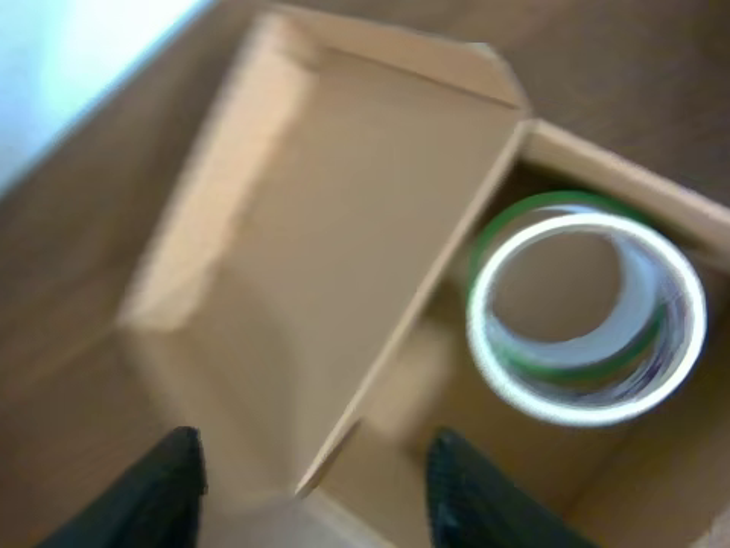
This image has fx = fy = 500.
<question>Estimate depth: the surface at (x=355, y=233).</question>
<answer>25.4 centimetres</answer>
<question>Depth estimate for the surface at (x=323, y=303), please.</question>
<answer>25.4 centimetres</answer>
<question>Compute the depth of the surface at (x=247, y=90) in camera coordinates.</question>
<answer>26.3 centimetres</answer>
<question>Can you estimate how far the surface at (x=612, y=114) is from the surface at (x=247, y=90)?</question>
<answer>20.3 centimetres</answer>
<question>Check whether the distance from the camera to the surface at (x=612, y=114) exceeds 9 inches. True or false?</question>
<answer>true</answer>
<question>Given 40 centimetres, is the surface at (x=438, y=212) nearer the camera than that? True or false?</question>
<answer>true</answer>
